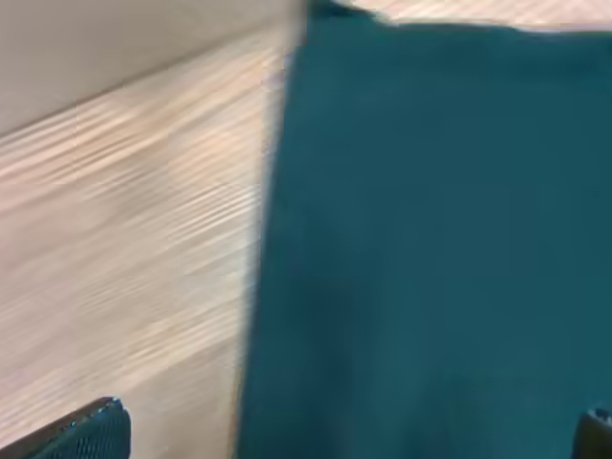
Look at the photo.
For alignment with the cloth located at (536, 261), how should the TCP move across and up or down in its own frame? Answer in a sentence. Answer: The gripper should go 93 mm right and 32 mm down.
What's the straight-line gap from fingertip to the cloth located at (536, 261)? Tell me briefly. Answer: Close to 173 mm.
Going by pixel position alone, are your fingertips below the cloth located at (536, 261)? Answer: Yes.
